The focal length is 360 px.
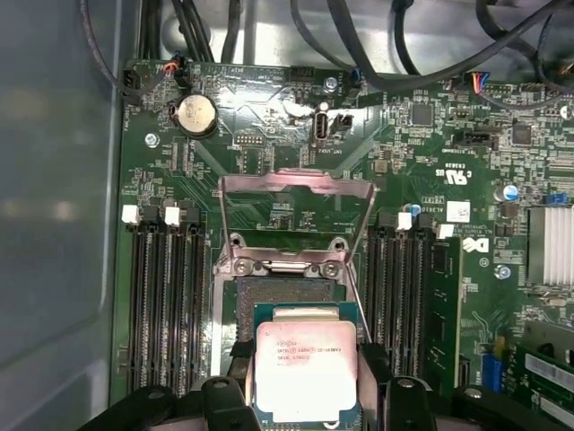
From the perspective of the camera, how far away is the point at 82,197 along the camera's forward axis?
0.521 feet

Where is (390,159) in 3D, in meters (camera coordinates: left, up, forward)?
(-0.057, 0.034, 0.197)

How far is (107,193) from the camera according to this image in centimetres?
18.2

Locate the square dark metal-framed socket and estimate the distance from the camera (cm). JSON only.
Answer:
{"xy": [278, 293], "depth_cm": 18.8}

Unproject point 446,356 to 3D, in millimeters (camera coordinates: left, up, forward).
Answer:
(-77, -66, 170)

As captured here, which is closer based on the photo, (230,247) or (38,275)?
(38,275)

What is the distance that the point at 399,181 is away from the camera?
0.196 m

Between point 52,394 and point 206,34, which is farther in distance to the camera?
point 206,34

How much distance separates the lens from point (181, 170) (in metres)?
0.191

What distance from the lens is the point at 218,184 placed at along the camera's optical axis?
0.629 feet

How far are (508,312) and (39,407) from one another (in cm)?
23.0

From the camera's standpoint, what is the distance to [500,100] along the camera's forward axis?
20.0 cm

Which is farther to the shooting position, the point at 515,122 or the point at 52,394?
the point at 515,122

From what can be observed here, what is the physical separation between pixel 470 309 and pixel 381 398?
0.382ft

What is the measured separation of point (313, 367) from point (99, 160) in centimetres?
14.0

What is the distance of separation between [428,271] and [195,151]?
141mm

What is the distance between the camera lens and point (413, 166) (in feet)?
0.647

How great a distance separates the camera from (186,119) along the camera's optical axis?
0.610 feet
